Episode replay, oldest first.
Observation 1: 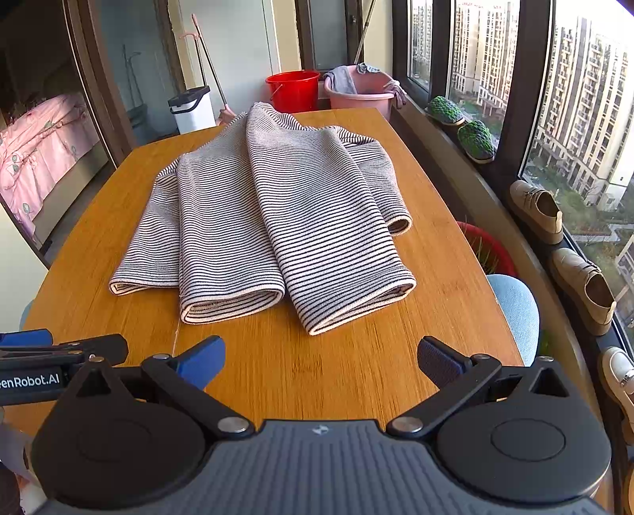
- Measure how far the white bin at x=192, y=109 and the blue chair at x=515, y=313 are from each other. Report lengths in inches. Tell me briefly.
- About 65.6 in, straight-line.
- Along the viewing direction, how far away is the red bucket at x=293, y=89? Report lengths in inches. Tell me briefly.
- About 59.2 in.
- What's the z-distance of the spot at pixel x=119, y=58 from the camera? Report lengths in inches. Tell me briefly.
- 46.9 in, roughly.
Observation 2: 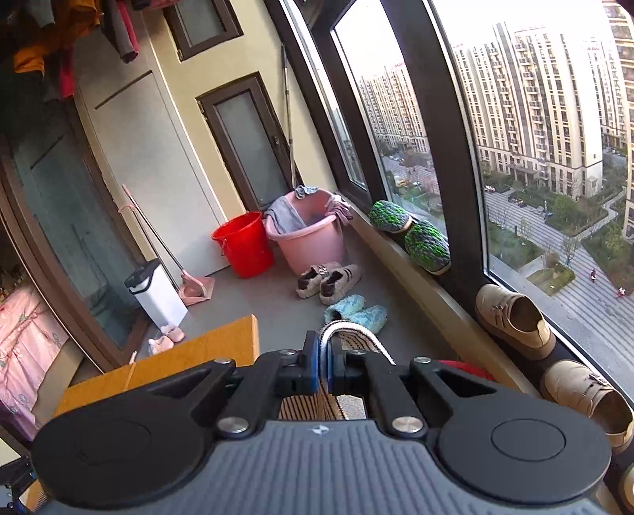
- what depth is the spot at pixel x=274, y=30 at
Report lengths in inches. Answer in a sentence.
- The spot at pixel x=274, y=30 sits about 55.5 in away.
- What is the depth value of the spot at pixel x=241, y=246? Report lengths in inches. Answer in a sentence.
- The camera is 65.5 in from the spot at pixel x=241, y=246.
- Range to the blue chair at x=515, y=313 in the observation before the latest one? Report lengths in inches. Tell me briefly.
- 10.1 in or so.
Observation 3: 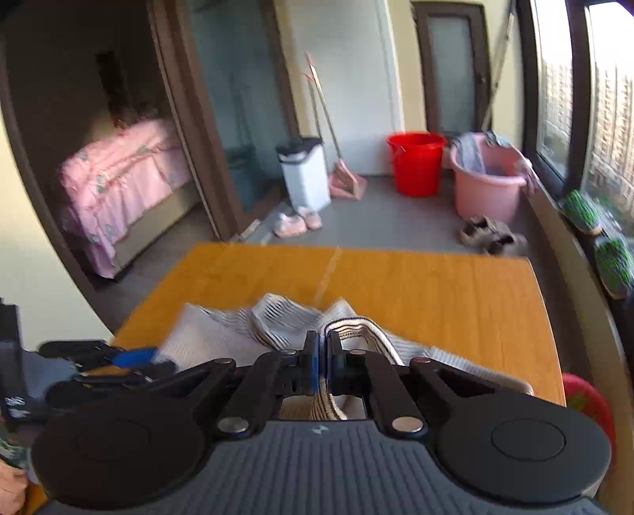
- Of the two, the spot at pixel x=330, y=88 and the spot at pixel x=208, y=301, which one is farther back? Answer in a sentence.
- That's the spot at pixel x=330, y=88.
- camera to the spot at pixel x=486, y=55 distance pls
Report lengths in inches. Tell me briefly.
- 45.2 in.
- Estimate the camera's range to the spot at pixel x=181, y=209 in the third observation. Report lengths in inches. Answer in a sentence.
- I'd estimate 69.1 in.
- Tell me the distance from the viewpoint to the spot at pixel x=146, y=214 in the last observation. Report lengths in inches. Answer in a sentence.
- Its depth is about 58.2 in.
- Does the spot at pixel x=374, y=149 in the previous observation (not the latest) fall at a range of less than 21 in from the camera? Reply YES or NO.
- NO
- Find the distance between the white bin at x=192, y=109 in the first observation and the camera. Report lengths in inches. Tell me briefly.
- Roughly 52.1 in.
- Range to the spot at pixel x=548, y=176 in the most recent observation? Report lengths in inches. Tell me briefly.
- About 43.4 in.
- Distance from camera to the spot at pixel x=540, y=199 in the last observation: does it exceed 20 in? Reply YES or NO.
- YES
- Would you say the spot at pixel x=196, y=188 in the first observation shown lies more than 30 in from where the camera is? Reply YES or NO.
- NO
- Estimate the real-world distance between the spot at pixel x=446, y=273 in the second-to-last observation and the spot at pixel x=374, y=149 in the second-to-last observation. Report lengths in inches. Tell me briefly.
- About 24.6 in apart.
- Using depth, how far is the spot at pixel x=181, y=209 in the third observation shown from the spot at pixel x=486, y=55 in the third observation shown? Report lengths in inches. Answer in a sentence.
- I get 83.2 in.
